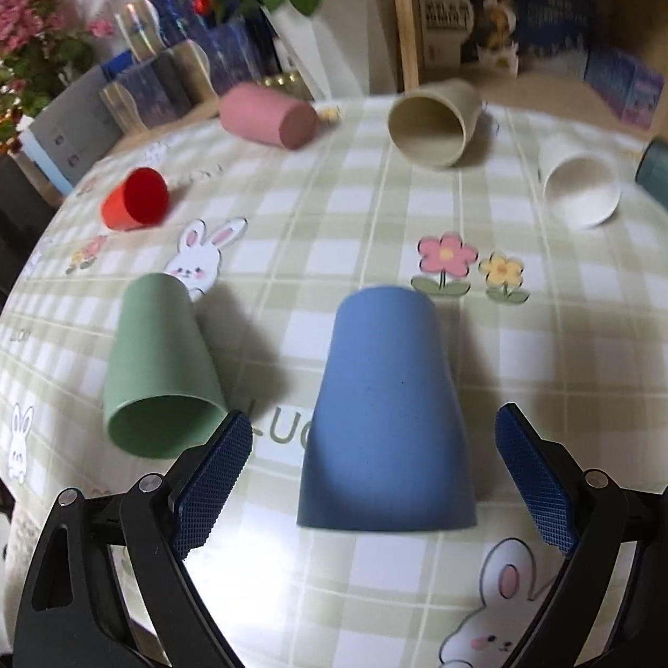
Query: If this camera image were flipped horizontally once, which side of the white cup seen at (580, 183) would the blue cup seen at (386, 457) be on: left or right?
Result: Right.
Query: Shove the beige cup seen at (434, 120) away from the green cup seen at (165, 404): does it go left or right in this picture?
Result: Right.
